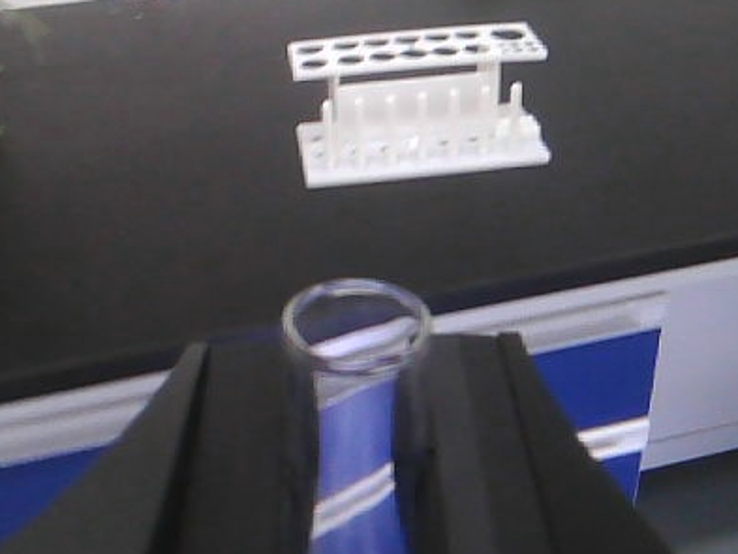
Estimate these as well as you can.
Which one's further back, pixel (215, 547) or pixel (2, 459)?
I think pixel (2, 459).
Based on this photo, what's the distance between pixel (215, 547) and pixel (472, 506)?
That's roughly 0.9 in.
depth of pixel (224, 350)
Estimated at 4.4 in.
